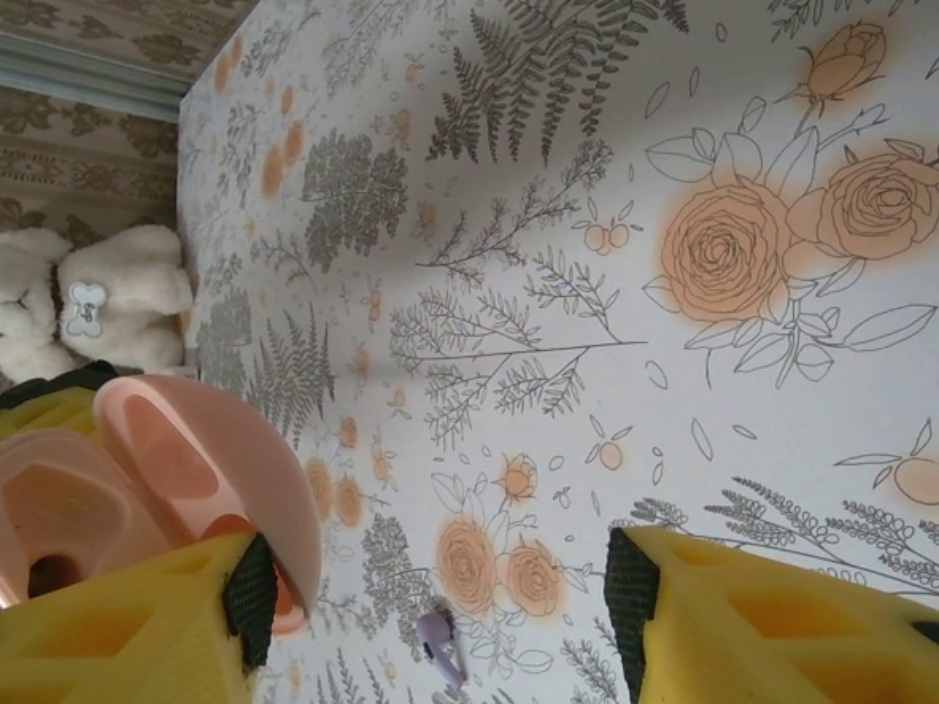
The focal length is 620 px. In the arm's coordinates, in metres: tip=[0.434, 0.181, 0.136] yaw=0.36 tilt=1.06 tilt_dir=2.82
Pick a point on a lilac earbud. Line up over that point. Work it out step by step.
Lilac earbud: at (432, 625)
Where the gripper would land: (806, 489)
Error right in the picture ≈ -0.161 m
Error up in the picture ≈ -0.072 m
Picture right, in the arm's axes = (cos(yaw), sin(yaw)) = (cos(0.36), sin(0.36)) = (0.936, 0.352)
Picture up, in the arm's axes = (-sin(yaw), cos(yaw)) = (-0.352, 0.936)
Move = error right * picture right + error up * picture up = -0.161 * (0.936, 0.352) + (-0.072) * (-0.352, 0.936) = (-0.125, -0.124) m
Goal = tip + move = (0.434, 0.181) + (-0.125, -0.124) = (0.309, 0.057) m
Length of the move = sqrt((-0.125)^2 + (-0.124)^2) = 0.176 m
Lined up before the move (within 0.02 m)? 0.176 >= 0.02, so no
